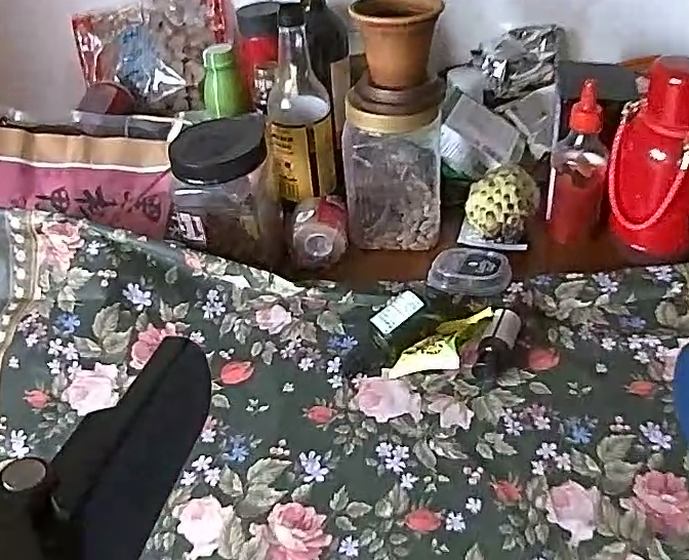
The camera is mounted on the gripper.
From where the picture was taken, the surface at x=304, y=274 is about 631 millimetres away.
The yellow-green wrapper located at x=439, y=341 appears at a camera distance of 482 millimetres.
Measured point to point, the small brown bottle located at x=497, y=337 and the clay pot located at x=398, y=36 are 271 millimetres apart.
The camera's distance to the surface at x=77, y=305 comes out to 558 millimetres.
